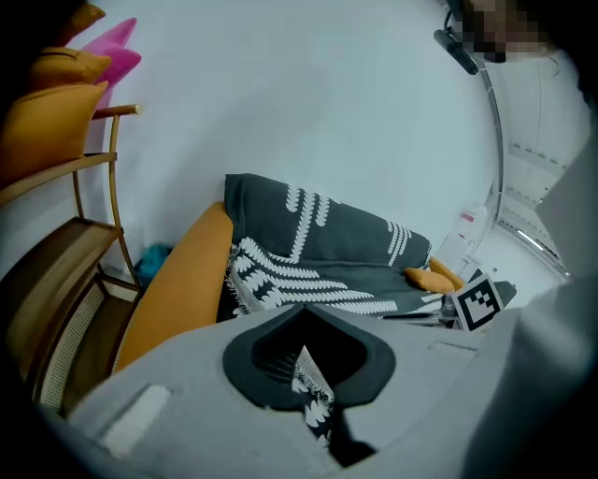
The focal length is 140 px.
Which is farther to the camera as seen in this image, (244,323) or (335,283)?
(335,283)

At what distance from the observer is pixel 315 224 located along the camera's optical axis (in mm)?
536

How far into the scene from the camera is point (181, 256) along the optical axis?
0.20m

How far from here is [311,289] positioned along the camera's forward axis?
1.548 ft

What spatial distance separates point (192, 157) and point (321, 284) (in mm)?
648

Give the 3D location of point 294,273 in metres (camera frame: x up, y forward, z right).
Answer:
(-0.138, 0.528, -0.022)

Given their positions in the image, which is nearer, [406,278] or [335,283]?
[335,283]

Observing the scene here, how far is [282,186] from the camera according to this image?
0.47 metres

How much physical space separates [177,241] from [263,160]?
0.48 m

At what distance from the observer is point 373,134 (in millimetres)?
487

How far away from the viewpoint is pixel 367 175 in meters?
0.58

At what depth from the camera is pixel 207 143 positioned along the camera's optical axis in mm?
367

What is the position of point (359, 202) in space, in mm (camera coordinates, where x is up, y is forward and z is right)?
(167, 631, 279)

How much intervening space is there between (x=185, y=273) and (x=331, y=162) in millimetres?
567

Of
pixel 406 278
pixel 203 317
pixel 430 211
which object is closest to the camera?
pixel 203 317

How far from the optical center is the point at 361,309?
420 mm

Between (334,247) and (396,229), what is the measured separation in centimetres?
45.9

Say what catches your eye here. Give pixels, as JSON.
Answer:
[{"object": "blanket", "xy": [314, 384]}]
